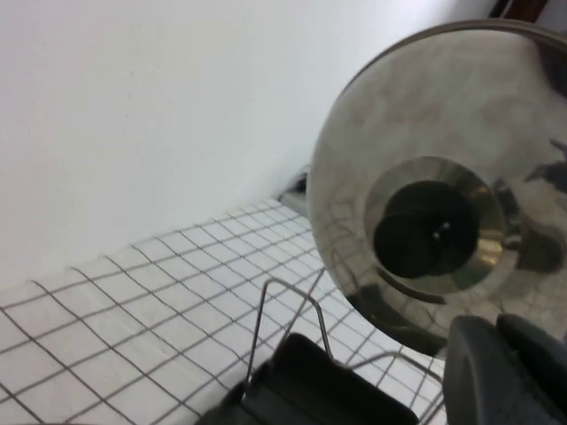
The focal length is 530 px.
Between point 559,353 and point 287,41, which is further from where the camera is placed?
point 287,41

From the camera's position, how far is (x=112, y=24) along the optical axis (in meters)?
0.445

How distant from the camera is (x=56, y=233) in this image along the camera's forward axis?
53.9 centimetres

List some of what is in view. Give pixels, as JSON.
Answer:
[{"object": "lid", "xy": [442, 187]}]

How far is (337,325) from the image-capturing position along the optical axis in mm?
705

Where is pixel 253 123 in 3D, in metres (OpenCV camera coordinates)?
(-0.037, -0.135, 0.749)

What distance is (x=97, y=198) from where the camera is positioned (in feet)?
1.850

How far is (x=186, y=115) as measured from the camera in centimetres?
60.4

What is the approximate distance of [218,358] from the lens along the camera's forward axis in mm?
562

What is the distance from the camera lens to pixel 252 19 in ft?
1.973

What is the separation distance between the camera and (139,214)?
2.124 ft

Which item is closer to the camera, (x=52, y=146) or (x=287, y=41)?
(x=52, y=146)

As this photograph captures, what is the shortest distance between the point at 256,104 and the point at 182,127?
0.146 metres

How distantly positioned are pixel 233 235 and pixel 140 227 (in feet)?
0.748

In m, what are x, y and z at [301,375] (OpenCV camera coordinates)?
(0.022, 0.160, 0.548)

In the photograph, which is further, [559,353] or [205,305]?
[205,305]

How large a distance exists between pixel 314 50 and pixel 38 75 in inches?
17.86

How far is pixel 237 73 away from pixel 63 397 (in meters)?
0.401
